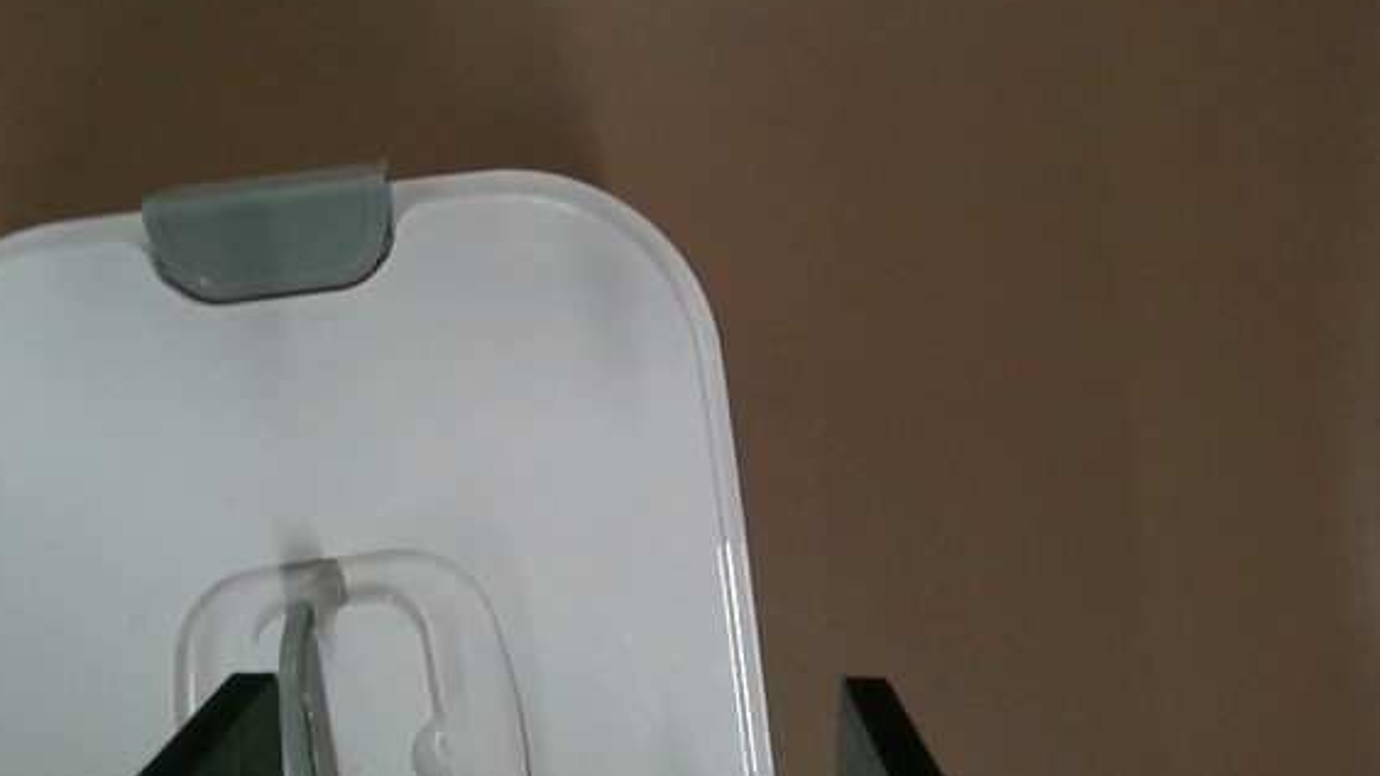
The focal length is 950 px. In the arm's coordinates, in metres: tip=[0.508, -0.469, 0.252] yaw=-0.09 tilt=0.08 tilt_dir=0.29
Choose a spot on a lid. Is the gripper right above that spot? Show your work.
Lid: pixel (429, 493)
Spot straight below the gripper: (555, 569)
Offset right in the image: about -0.034 m
Offset up in the image: about 0.023 m
Image right, in the arm's axes = (cos(yaw), sin(yaw)) = (cos(-0.09), sin(-0.09)) = (0.996, -0.090)
Image up, in the arm's axes = (-sin(yaw), cos(yaw)) = (0.090, 0.996)
Move = offset right * image right + offset up * image up = -0.034 * (0.996, -0.090) + 0.023 * (0.090, 0.996) = (-0.032, 0.026) m
Goal = tip + move = (0.508, -0.469) + (-0.032, 0.026) = (0.476, -0.443) m
Length of the move = sqrt((-0.032)^2 + 0.026^2) = 0.041 m
Lined up (within 0.02 m)? 0.041 >= 0.02, so no
